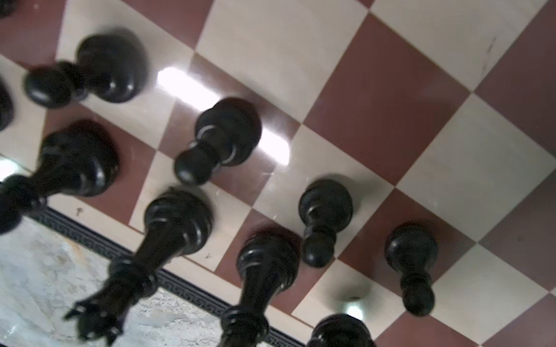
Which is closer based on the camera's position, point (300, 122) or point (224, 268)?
point (300, 122)

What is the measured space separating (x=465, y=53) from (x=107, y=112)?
0.313 ft

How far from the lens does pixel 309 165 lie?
9.2 cm

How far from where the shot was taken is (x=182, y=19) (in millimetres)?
84

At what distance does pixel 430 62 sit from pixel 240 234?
2.93 inches

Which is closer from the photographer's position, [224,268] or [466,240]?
[466,240]

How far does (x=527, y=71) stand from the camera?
0.220ft

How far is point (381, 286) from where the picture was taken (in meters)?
0.105

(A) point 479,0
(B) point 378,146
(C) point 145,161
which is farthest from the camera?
(C) point 145,161

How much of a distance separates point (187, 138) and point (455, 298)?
3.79 inches

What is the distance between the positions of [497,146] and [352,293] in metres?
0.064

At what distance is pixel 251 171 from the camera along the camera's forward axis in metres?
0.098

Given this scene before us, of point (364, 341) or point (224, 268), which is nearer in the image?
point (364, 341)

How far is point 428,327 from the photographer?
107mm

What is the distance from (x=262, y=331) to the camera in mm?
86

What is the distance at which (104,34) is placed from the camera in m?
0.090

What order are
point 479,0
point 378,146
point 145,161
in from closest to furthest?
point 479,0, point 378,146, point 145,161

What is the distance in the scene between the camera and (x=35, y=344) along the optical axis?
0.642 feet

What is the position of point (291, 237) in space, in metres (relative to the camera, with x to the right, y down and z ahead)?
(0.005, 0.019, 0.105)

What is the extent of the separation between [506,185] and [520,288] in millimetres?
37

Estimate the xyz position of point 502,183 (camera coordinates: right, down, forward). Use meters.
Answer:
(0.061, 0.003, 0.079)

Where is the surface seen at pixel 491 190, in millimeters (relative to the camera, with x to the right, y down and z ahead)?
(59, 5, 81)
